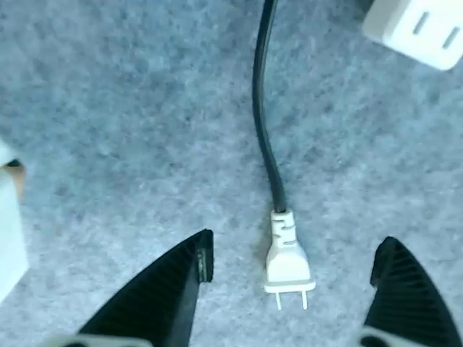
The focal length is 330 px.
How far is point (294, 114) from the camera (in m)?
0.13
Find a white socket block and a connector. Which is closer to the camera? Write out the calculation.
White socket block: at (423, 29), depth ~ 9.9 cm
Connector: at (288, 270), depth ~ 15.1 cm
Compare the depths: 9.9 < 15.1
Closer: white socket block
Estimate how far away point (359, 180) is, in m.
0.14
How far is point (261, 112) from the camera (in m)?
0.12
